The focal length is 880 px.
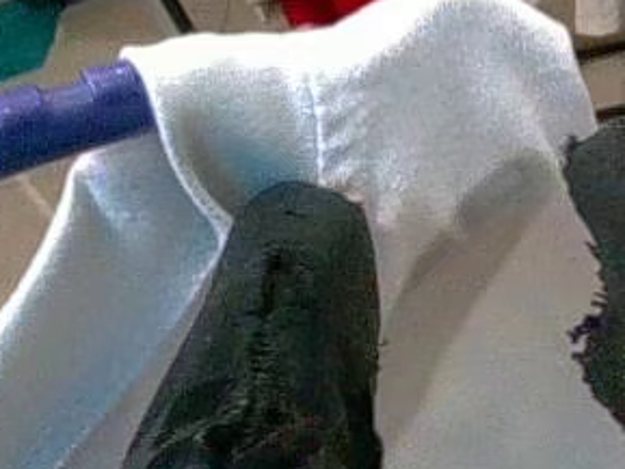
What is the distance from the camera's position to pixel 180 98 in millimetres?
103

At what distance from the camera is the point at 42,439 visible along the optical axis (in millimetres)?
154

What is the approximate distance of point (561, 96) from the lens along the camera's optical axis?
0.11 m

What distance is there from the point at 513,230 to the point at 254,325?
0.185ft

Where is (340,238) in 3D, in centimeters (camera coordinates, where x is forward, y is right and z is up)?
(8.5, 0.3, 0.0)

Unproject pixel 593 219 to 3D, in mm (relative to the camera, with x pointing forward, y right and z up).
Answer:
(82, 27, 1)

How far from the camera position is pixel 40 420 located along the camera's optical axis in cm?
15.3

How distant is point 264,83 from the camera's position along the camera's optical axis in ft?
0.34

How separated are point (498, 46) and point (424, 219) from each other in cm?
2.3

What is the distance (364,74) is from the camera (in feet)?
0.33

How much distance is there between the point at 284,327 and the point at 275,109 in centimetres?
3.8

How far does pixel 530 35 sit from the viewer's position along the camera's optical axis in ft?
0.34

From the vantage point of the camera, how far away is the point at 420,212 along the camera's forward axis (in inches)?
4.22

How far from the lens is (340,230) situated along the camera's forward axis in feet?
0.28

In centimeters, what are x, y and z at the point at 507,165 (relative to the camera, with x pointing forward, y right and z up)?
(10.8, 2.5, 0.9)
